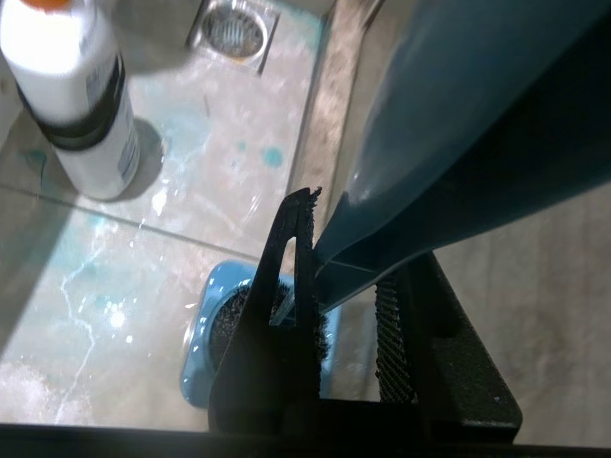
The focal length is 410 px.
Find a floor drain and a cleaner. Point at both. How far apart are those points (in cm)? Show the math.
Floor drain: pixel (234, 30), depth ≈ 57.1 cm
Cleaner: pixel (76, 103), depth ≈ 28.2 cm
Offset across the image ≈ 19.5 cm
Depth offset = 57.1 − 28.2 = 28.9 cm
Straight-line distance = √(offset across the image² + depth offset²) = √(19.5² + 28.9²) = 34.9 cm
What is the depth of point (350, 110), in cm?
50.3
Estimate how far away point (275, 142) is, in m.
0.54
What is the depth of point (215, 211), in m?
0.49
